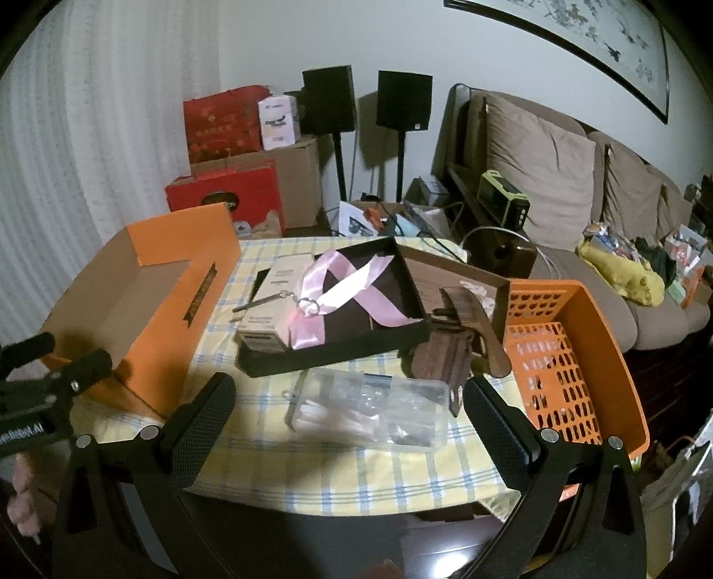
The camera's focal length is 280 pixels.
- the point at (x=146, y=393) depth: 0.185 m
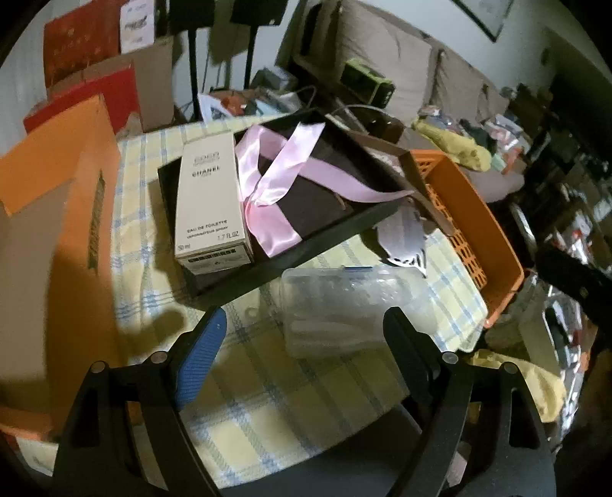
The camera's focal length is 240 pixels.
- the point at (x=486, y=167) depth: 0.845 m
